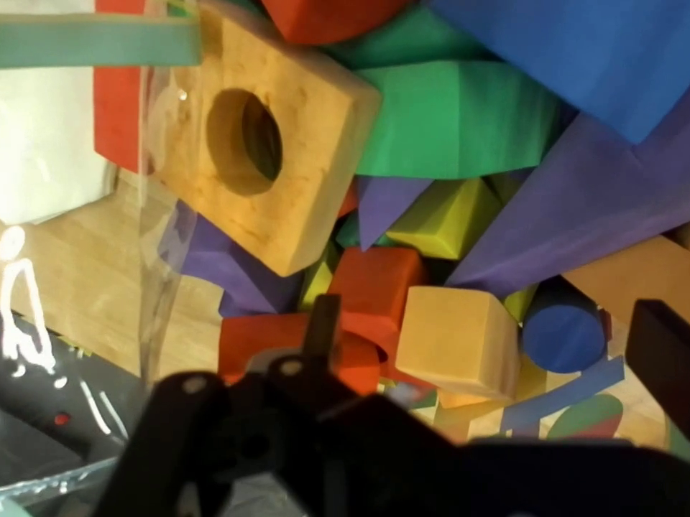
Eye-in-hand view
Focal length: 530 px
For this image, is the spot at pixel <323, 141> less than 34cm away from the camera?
yes
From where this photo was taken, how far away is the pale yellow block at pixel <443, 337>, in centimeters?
21.4cm
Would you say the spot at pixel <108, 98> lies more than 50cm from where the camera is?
no
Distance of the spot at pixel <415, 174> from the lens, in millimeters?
177mm
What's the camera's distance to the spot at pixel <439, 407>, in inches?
11.7in
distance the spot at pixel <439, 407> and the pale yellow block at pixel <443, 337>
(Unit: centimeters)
9.8cm
